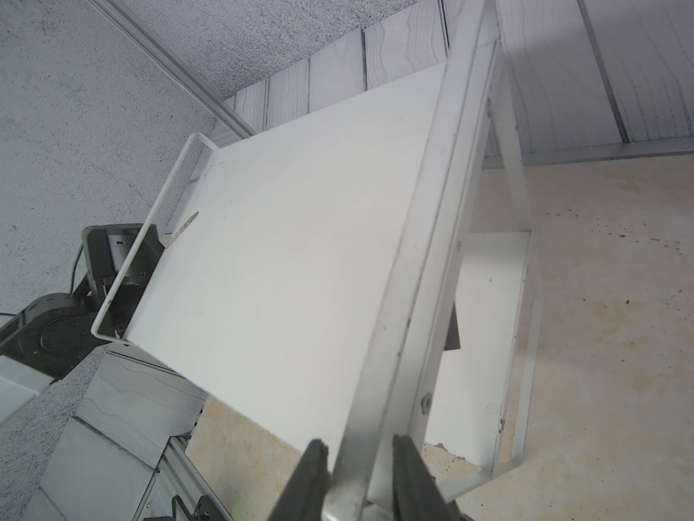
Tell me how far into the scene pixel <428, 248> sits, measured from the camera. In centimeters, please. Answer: ~9.9 centimeters
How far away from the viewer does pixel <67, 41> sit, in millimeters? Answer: ~544 millimeters
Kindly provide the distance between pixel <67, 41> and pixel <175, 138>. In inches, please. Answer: ~7.5 inches
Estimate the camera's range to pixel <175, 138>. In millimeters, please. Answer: ~667 millimeters
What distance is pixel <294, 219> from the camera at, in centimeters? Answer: ~18.0 centimeters
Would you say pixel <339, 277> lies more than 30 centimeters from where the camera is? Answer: no
